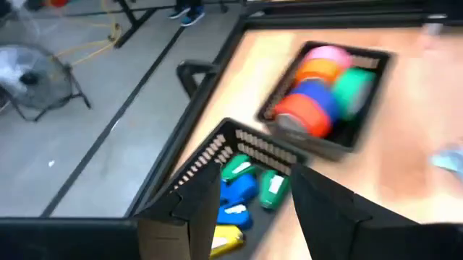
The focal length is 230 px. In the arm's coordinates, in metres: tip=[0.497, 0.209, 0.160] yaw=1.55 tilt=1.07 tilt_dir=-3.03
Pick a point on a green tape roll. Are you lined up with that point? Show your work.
Green tape roll: at (352, 84)
Where the gripper would land if lowered vertically: (281, 254)
Gap right in the picture ≈ 0.104 m
Gap up in the picture ≈ 0.155 m
Picture right, in the arm's axes = (cos(yaw), sin(yaw)) = (cos(1.55), sin(1.55)) = (0.021, 1.000)
Picture up, in the arm's axes = (-sin(yaw), cos(yaw)) = (-1.000, 0.021)
Move = gap right × picture right + gap up × picture up = 0.104 × (0.021, 1.000) + 0.155 × (-1.000, 0.021) = (-0.153, 0.107) m
New position = tip + move = (0.497, 0.209) + (-0.153, 0.107) = (0.344, 0.316) m
Distance to move = √((-0.153)² + 0.107²) = 0.187 m
Lined up (within 0.02 m)? 0.187 ≥ 0.02, so no
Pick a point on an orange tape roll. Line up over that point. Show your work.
Orange tape roll: at (322, 68)
Where the gripper would land if lowered vertically: (281, 254)
Gap right in the picture ≈ 0.077 m
Gap up in the picture ≈ 0.183 m
Picture right, in the arm's axes = (cos(yaw), sin(yaw)) = (cos(1.55), sin(1.55)) = (0.021, 1.000)
Picture up, in the arm's axes = (-sin(yaw), cos(yaw)) = (-1.000, 0.021)
Move = gap right × picture right + gap up × picture up = 0.077 × (0.021, 1.000) + 0.183 × (-1.000, 0.021) = (-0.181, 0.081) m
New position = tip + move = (0.497, 0.209) + (-0.181, 0.081) = (0.316, 0.290) m
Distance to move = √((-0.181)² + 0.081²) = 0.198 m
Lined up already (within 0.02 m)? 0.198 ≥ 0.02, so no
